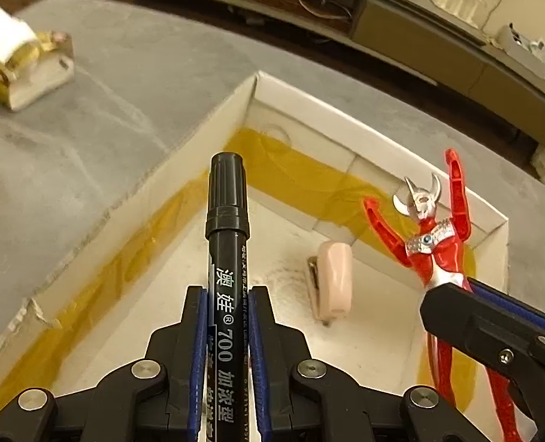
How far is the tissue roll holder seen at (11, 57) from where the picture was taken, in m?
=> 0.284
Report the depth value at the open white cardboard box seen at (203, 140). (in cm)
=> 20.9
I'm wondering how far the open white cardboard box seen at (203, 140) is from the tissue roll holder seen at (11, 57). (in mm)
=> 267
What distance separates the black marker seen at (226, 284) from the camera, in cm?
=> 11.8
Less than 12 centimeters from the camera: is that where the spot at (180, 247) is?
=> No
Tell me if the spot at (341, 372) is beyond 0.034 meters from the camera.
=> Yes
